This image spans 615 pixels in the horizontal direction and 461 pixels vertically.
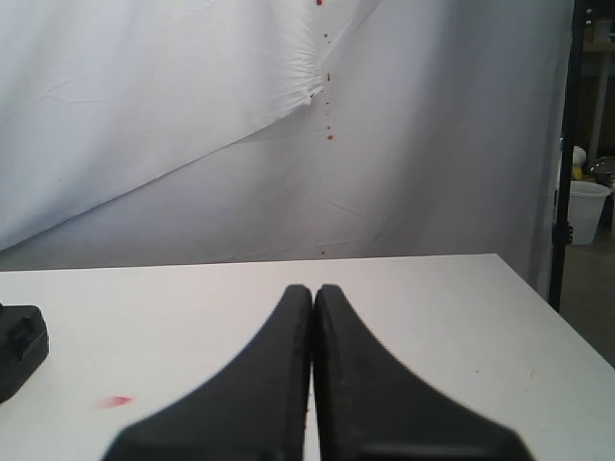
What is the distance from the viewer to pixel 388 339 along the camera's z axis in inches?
20.40

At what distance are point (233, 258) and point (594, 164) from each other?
2820 mm

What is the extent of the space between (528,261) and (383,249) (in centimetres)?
32.6

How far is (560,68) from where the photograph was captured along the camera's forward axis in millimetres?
917

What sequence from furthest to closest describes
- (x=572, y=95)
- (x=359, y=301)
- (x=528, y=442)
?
(x=572, y=95) > (x=359, y=301) > (x=528, y=442)

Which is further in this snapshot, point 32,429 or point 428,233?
point 428,233

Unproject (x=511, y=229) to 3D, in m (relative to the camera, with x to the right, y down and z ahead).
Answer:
(0.441, 0.038, 1.026)

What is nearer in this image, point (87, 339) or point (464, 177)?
point (87, 339)

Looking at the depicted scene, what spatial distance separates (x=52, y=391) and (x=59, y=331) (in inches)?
4.31

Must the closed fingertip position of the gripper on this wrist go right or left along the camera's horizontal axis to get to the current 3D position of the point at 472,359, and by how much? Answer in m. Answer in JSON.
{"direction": "right", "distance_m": 0.166}

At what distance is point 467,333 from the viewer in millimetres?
527

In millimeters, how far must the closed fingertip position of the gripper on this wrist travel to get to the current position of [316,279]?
536

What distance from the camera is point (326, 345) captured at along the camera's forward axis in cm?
8.8

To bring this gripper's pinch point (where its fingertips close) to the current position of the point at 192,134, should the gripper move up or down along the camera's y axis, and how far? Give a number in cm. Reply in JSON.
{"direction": "up", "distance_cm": 18.1}

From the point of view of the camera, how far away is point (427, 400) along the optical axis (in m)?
0.067

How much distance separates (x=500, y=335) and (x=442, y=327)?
0.198ft

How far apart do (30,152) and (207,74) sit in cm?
36.9

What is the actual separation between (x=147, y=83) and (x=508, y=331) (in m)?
0.729

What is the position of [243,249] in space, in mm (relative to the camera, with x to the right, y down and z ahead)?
(-134, 81, 1003)

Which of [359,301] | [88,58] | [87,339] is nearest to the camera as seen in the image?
[87,339]

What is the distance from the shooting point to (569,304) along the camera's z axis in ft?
6.156

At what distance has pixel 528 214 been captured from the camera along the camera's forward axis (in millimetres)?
1016

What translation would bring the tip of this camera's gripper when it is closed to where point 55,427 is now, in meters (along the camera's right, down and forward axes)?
(-0.213, 0.149, 0.282)

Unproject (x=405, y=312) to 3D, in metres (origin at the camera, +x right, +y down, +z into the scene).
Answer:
(0.119, 0.122, 0.571)

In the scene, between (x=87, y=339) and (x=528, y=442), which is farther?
(x=87, y=339)

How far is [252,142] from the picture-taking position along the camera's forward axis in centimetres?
93.2

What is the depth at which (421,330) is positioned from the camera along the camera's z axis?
533 mm
